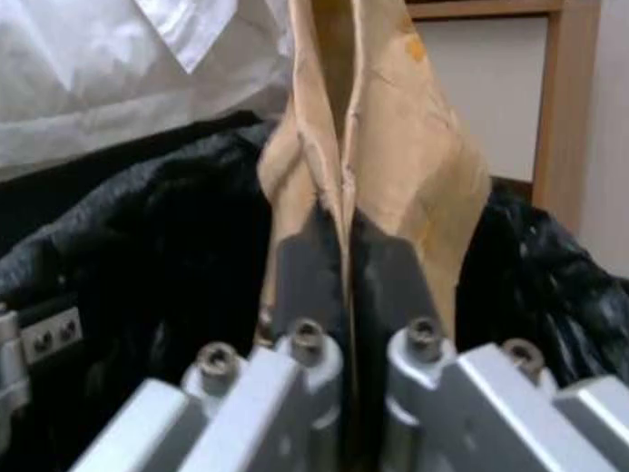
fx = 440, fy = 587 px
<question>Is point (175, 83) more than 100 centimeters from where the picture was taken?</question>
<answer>no</answer>
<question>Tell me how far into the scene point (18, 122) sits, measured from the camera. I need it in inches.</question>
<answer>around 18.2 inches</answer>
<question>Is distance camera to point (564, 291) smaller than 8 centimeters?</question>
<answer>no</answer>
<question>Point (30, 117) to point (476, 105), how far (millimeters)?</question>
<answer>around 533 millimeters</answer>
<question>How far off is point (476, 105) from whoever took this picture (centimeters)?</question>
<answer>around 57.7 centimeters</answer>
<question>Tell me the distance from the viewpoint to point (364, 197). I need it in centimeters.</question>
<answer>around 14.4 centimeters</answer>
